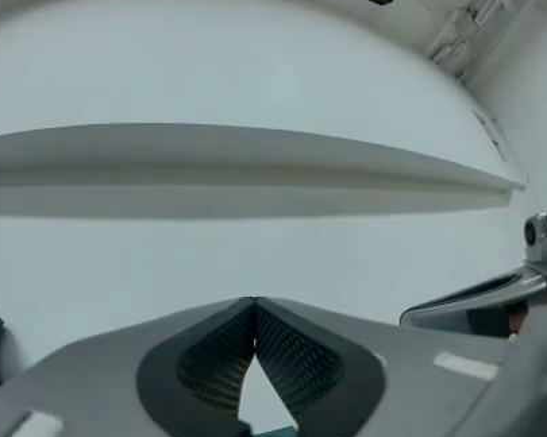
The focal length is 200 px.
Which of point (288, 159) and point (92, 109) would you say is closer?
point (92, 109)

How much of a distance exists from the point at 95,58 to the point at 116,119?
346 mm

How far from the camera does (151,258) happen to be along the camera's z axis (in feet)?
1.41

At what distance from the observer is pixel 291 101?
19.95 inches

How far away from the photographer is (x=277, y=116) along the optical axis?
46.8 cm

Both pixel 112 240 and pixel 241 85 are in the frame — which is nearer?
pixel 112 240

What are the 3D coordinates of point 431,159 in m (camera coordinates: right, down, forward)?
(0.623, -0.219, 0.674)

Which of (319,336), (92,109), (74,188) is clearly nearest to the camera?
(319,336)

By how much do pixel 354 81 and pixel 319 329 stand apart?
90.0cm

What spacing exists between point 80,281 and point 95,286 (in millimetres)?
43

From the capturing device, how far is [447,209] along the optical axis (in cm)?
85.4

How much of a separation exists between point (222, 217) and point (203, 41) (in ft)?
2.03

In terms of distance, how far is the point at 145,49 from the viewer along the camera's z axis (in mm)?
445

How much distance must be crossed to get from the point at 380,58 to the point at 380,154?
880 millimetres

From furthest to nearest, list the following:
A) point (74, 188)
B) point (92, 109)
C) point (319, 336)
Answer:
point (74, 188), point (92, 109), point (319, 336)

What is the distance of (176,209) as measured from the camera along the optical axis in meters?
0.49

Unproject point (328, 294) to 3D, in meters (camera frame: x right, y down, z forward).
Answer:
(0.149, 0.205, 0.525)

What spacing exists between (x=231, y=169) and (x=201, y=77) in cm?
27.2

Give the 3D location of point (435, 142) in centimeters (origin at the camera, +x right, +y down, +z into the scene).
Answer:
(69.9, -31.3, 71.5)

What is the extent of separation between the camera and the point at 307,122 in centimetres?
49.2

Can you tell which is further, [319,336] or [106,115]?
[106,115]

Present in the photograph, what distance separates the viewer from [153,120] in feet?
1.19

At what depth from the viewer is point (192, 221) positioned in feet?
1.60
